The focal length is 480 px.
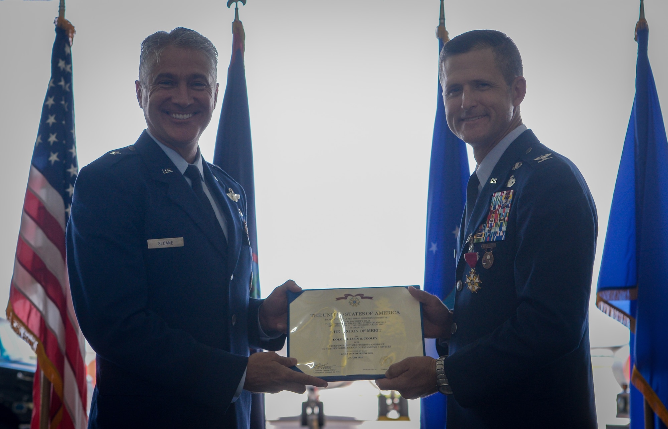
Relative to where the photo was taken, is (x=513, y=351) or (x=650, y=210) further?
(x=650, y=210)

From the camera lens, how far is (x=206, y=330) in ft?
5.40

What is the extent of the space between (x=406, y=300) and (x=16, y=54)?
3.51 metres

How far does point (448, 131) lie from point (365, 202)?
723 mm

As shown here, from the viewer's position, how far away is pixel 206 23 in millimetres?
3527

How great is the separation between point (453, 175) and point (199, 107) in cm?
173

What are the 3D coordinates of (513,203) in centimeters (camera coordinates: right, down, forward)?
(59, -4, 159)

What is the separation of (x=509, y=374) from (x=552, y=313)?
0.23 meters

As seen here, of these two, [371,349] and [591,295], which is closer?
[371,349]

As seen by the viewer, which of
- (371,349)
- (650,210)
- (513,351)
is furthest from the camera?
(650,210)

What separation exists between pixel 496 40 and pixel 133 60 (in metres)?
2.76

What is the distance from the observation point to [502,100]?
184cm

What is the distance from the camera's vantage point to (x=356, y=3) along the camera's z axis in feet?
11.4

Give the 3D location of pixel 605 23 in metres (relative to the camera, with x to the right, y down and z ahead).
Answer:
(1.86, -1.31, 3.30)

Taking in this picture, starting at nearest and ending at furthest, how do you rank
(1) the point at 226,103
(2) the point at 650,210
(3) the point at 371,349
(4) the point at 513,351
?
(4) the point at 513,351, (3) the point at 371,349, (2) the point at 650,210, (1) the point at 226,103

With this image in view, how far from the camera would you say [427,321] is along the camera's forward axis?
1.97 m

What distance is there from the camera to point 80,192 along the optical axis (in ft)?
5.17

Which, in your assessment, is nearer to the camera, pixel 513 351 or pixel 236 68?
pixel 513 351

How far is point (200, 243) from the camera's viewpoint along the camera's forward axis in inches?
65.6

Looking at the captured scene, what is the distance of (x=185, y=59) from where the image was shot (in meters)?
1.83

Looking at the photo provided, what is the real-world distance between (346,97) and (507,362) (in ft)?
7.77

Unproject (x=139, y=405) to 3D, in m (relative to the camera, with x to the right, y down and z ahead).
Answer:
(-0.62, 0.61, 1.53)

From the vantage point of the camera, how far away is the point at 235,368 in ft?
5.18
